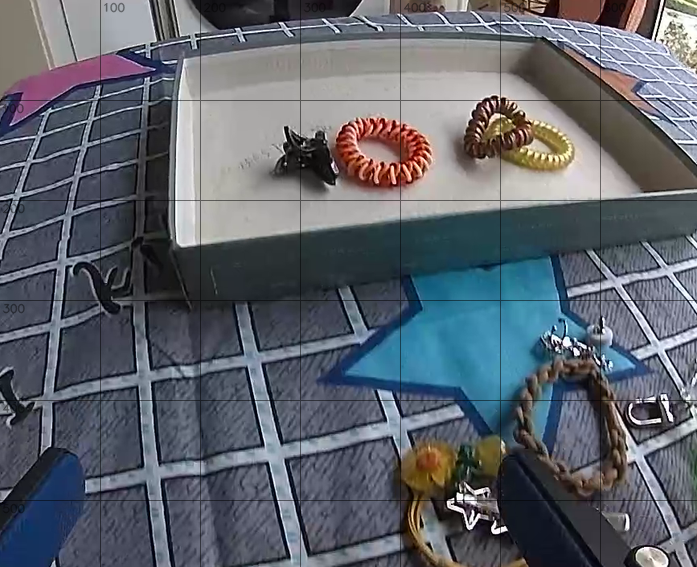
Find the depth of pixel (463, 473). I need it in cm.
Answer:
Close to 14.6 centimeters.
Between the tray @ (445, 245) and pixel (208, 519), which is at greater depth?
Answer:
That's the tray @ (445, 245).
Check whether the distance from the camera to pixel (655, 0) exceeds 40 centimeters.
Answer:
yes
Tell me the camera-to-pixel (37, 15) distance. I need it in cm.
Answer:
Its depth is about 70.9 centimeters.
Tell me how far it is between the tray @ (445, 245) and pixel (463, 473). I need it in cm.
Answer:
They're about 9.4 centimeters apart.
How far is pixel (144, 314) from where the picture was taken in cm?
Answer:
Estimated at 19.3 centimeters.
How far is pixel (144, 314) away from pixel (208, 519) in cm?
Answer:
9.2 centimeters or so.
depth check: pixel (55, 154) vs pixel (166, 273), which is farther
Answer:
The more distant is pixel (55, 154).
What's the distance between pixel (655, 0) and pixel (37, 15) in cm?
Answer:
137.7 centimeters
